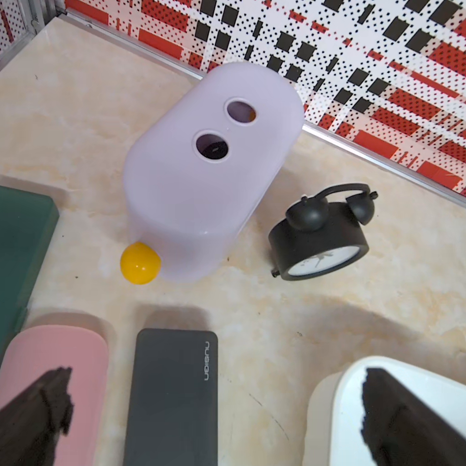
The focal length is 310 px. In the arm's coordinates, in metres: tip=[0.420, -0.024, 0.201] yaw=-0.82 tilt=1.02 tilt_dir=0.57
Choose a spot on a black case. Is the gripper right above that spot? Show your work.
Black case: pixel (170, 450)
Where the gripper would land: (156, 394)
Gap right in the picture ≈ 0.013 m
Gap up in the picture ≈ -0.033 m
Picture right, in the arm's axes = (cos(yaw), sin(yaw)) = (cos(-0.82), sin(-0.82)) = (0.682, -0.731)
Picture up, in the arm's axes = (-sin(yaw), cos(yaw)) = (0.731, 0.682)
Move = gap right · picture right + gap up · picture up = 0.013 · (0.682, -0.731) + (-0.033) · (0.731, 0.682) = (-0.015, -0.032) m
Goal = tip + move = (0.420, -0.024) + (-0.015, -0.032) = (0.405, -0.056) m
Distance to move = √((-0.015)² + (-0.032)²) = 0.035 m
Lined up (within 0.02 m)? 0.035 ≥ 0.02, so no
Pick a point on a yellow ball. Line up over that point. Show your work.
Yellow ball: pixel (140, 261)
Where the gripper would land: (156, 394)
Gap right in the picture ≈ -0.023 m
Gap up in the picture ≈ 0.081 m
Picture right, in the arm's axes = (cos(yaw), sin(yaw)) = (cos(-0.82), sin(-0.82)) = (0.682, -0.731)
Picture up, in the arm's axes = (-sin(yaw), cos(yaw)) = (0.731, 0.682)
Move = gap right · picture right + gap up · picture up = -0.023 · (0.682, -0.731) + 0.081 · (0.731, 0.682) = (0.044, 0.072) m
Goal = tip + move = (0.420, -0.024) + (0.044, 0.072) = (0.464, 0.048) m
Distance to move = √(0.044² + 0.072²) = 0.084 m
Already lined up (within 0.02 m)? 0.084 ≥ 0.02, so no
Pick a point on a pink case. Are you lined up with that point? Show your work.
Pink case: pixel (46, 348)
Where the gripper would land: (156, 394)
Gap right in the picture ≈ -0.087 m
Gap up in the picture ≈ 0.030 m
Picture right, in the arm's axes = (cos(yaw), sin(yaw)) = (cos(-0.82), sin(-0.82)) = (0.682, -0.731)
Picture up, in the arm's axes = (-sin(yaw), cos(yaw)) = (0.731, 0.682)
Move = gap right · picture right + gap up · picture up = -0.087 · (0.682, -0.731) + 0.030 · (0.731, 0.682) = (-0.037, 0.084) m
Goal = tip + move = (0.420, -0.024) + (-0.037, 0.084) = (0.383, 0.060) m
Distance to move = √((-0.037)² + 0.084²) = 0.092 m
Lined up (within 0.02 m)? 0.092 ≥ 0.02, so no
